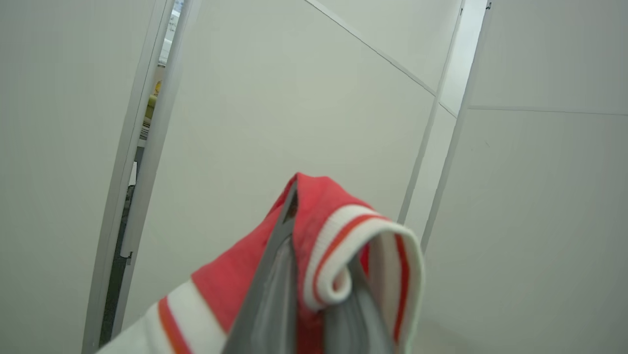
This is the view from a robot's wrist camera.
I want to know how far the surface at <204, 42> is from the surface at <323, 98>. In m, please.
My estimate is 0.340 meters.

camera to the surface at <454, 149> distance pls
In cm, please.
Approximately 94.2 centimeters.

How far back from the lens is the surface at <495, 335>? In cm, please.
It's about 76.8 centimeters away.

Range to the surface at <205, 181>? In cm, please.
About 58.1 centimeters from the camera.

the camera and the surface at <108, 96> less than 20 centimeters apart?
nope

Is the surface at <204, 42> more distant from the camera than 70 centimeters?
nope

